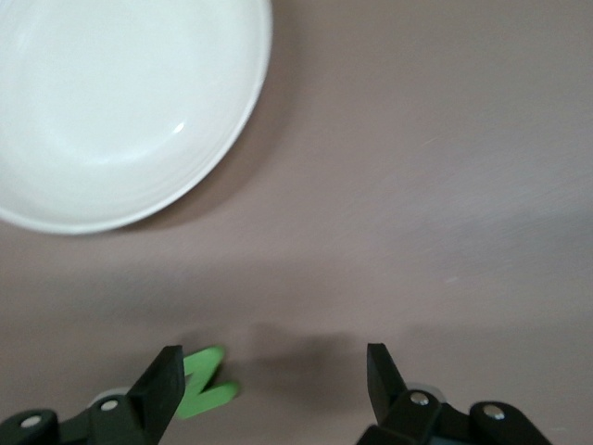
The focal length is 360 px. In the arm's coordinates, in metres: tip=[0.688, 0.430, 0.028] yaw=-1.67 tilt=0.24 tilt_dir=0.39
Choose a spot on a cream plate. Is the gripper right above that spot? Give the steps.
Cream plate: at (128, 95)
Going straight down, the gripper lands at: (284, 340)
Offset right in the image ~ -0.092 m
Offset up in the image ~ 0.142 m
Image right, in the arm's axes = (cos(yaw), sin(yaw)) = (cos(-1.67), sin(-1.67)) = (-0.099, -0.995)
Image up, in the arm's axes = (-sin(yaw), cos(yaw)) = (0.995, -0.099)
Move = offset right * image right + offset up * image up = -0.092 * (-0.099, -0.995) + 0.142 * (0.995, -0.099) = (0.150, 0.077) m
Target = tip + move = (0.688, 0.430) + (0.150, 0.077) = (0.838, 0.507) m
Distance to move = sqrt(0.150**2 + 0.077**2) = 0.169 m
Lined up (within 0.02 m)? 0.169 >= 0.02, so no
